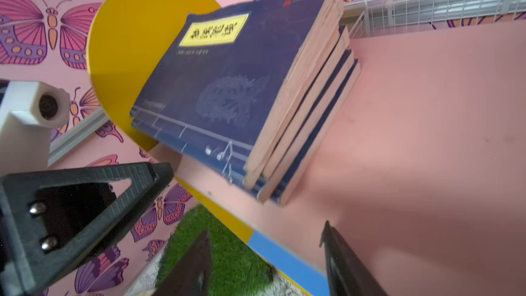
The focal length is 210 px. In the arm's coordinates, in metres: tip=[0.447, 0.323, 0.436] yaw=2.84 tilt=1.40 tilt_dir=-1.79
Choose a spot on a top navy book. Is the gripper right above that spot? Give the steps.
Top navy book: pixel (214, 82)
Where the gripper would land: (280, 260)
Error right in the picture ~ -0.022 m
Error up in the picture ~ 0.092 m
Picture right, in the arm's axes = (cos(yaw), sin(yaw)) = (cos(2.84), sin(2.84)) = (-0.955, 0.297)
Picture up, in the arm's axes = (-sin(yaw), cos(yaw)) = (-0.297, -0.955)
Move = error right * picture right + error up * picture up = -0.022 * (-0.955, 0.297) + 0.092 * (-0.297, -0.955) = (-0.006, -0.094) m
Goal = tip + move = (0.447, 0.323) + (-0.006, -0.094) = (0.441, 0.229) m
Distance to move = sqrt((-0.006)**2 + (-0.094)**2) = 0.094 m
Lined up (within 0.02 m)? 0.094 >= 0.02, so no
